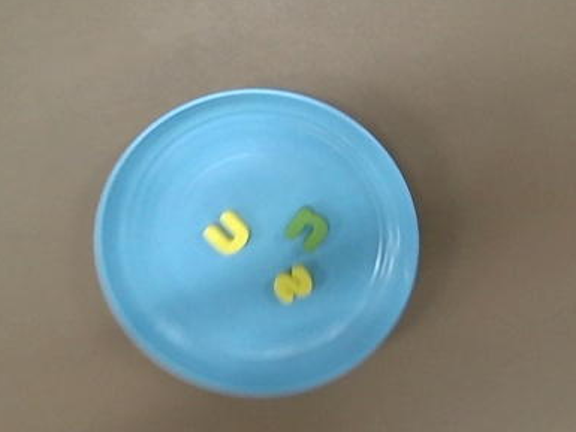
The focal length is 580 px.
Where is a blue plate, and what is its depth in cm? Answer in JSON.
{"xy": [255, 153], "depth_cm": 35.8}
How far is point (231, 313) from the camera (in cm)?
38.7
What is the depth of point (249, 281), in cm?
38.2
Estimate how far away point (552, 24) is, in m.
0.349
